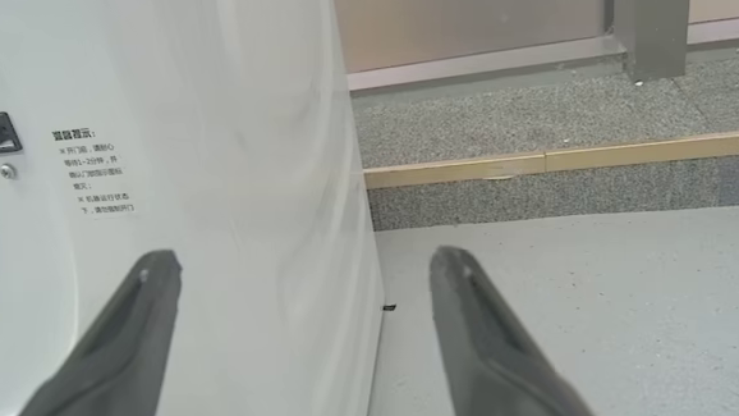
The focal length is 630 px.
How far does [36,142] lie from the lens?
0.30 metres

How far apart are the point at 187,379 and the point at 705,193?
0.89m

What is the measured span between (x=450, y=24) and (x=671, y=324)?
0.67 metres

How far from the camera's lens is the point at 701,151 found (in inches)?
38.07

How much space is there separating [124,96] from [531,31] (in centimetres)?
106.7

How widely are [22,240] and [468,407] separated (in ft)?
1.13

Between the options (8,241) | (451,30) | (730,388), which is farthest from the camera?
(451,30)

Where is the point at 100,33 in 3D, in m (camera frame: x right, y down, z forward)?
(-0.120, -0.078, 0.265)

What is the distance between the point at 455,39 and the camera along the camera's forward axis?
123.2 centimetres

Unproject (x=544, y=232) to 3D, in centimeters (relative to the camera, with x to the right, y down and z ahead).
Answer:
(26.8, 3.6, 101.5)

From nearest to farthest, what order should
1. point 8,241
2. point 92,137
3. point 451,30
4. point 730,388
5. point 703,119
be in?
point 92,137, point 8,241, point 730,388, point 703,119, point 451,30

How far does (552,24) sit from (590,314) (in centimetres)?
60.6

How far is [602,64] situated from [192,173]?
1028 mm

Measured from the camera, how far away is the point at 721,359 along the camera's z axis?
2.498 feet

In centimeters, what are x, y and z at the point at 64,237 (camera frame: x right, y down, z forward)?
(-16.9, 1.6, 33.3)

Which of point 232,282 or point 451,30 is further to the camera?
point 451,30

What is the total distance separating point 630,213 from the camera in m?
1.02

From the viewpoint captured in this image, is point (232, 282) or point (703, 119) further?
point (703, 119)

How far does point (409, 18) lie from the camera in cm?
121.5

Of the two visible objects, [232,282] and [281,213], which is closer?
[232,282]

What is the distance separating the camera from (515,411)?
0.08 metres

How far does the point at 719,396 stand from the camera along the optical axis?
719mm

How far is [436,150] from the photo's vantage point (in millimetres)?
1044
